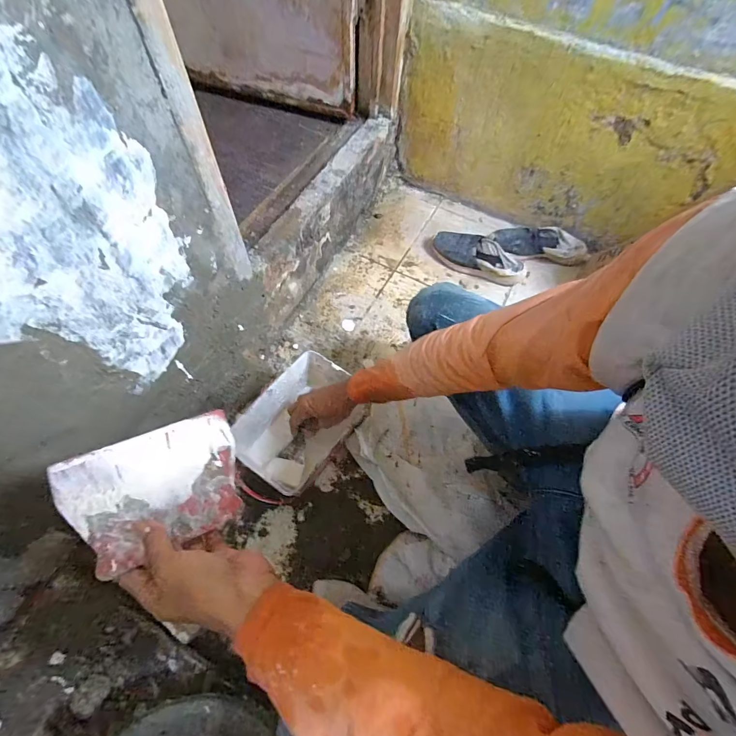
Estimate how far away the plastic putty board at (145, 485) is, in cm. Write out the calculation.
Edges: (54, 504), (234, 442)
Actual size across the line of sight ≈ 20.8 cm
Size in pixels = √((234 − 54)² + (504 − 442)²) = 190 px
Focal length ≈ 370 px
Distance = focal length × actual size / size in pixels = 370 × 20.8 / 190 = 40.5 cm
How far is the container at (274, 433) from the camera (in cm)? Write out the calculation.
Edges: (341, 368), (254, 474)
Actual size across the line of sight ≈ 27.1 cm
Size in pixels = √((341 − 254)² + (474 − 368)²) = 137 px
Distance = focal length × actual size / size in pixels = 370 × 27.1 / 137 = 73.2 cm
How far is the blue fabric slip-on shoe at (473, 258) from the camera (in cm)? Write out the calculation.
Edges: (430, 241), (527, 272)
Actual size across the line of sight ≈ 27.8 cm
Size in pixels = √((527 − 430)² + (272 − 241)²) = 102 px
Distance = focal length × actual size / size in pixels = 370 × 27.8 / 102 = 100.8 cm
